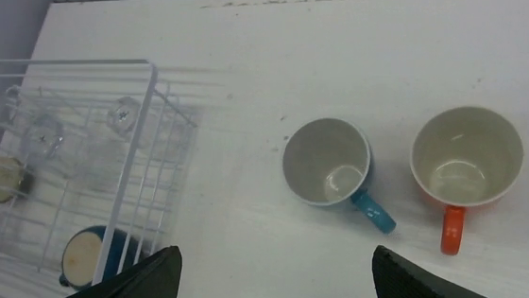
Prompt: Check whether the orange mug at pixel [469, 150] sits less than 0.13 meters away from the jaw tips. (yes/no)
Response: No.

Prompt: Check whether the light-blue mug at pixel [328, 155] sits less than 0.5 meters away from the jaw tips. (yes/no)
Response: Yes.

